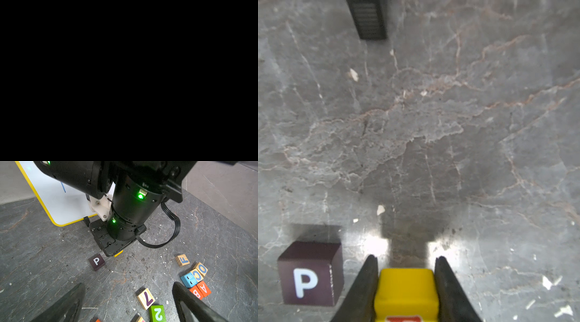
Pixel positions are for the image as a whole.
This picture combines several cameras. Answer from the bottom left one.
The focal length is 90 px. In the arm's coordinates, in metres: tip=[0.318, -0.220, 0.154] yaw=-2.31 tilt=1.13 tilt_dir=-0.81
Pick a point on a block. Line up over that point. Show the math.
Block: at (203, 288)
Spot straight below the gripper: (119, 301)
Offset right in the picture ≈ 0.223 m
Offset up in the picture ≈ 0.026 m
Picture right, in the arm's axes = (cos(yaw), sin(yaw)) = (cos(-2.31), sin(-2.31)) = (-0.674, -0.739)
Picture up, in the arm's axes = (-sin(yaw), cos(yaw)) = (0.739, -0.674)
Move = offset right × picture right + offset up × picture up = 0.223 × (-0.674, -0.739) + 0.026 × (0.739, -0.674) = (-0.131, -0.182) m
Target = tip + move = (0.318, -0.220) + (-0.131, -0.182) = (0.187, -0.402) m
Length of the move = √((-0.131)² + (-0.182)²) = 0.224 m
Already lined up (within 0.02 m)? 0.224 ≥ 0.02, so no
